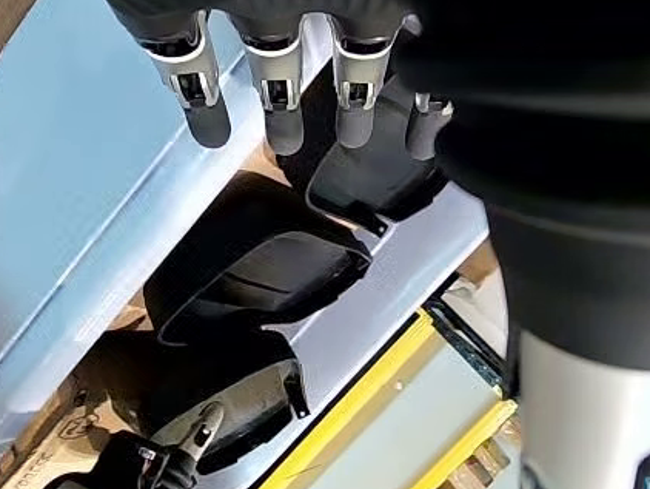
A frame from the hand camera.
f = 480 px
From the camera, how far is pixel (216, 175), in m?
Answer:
Estimated at 0.227 meters.
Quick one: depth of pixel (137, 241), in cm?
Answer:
Estimated at 22.6 centimeters.
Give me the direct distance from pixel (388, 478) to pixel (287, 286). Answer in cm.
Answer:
Around 117.9 centimeters, point to point.
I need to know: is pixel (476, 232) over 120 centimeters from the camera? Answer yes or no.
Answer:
No
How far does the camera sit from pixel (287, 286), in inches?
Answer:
20.3 inches.
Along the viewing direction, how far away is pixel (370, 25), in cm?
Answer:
Close to 11.5 centimeters.
